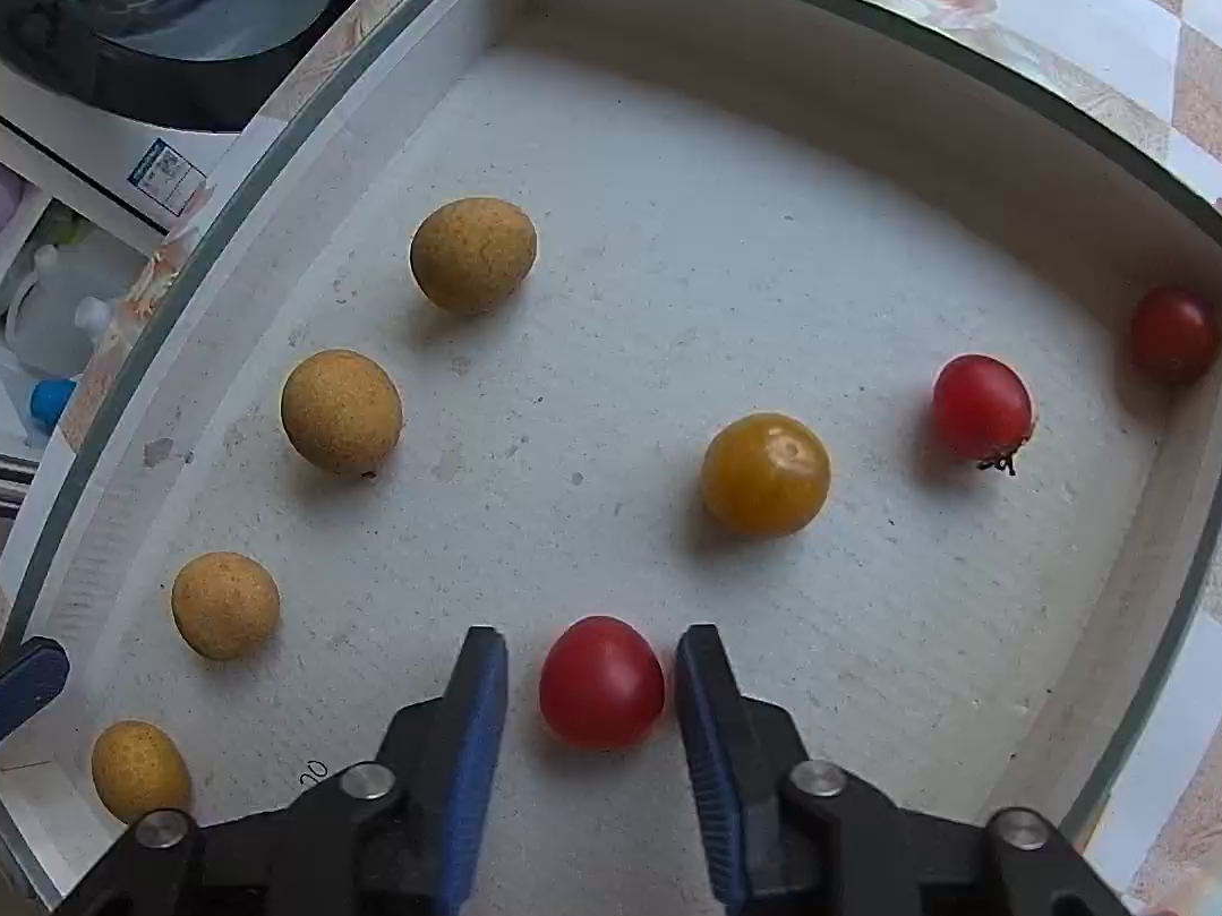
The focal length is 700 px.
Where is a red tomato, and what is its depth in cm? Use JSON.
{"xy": [603, 682], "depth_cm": 11.2}
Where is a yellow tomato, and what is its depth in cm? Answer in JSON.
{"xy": [765, 474], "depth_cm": 11.4}
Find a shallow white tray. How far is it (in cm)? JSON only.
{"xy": [878, 8], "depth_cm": 11.5}
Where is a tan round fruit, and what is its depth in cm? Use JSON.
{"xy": [138, 769], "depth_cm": 12.8}
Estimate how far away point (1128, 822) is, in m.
0.10
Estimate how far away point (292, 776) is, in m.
0.14
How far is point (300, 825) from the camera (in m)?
0.07
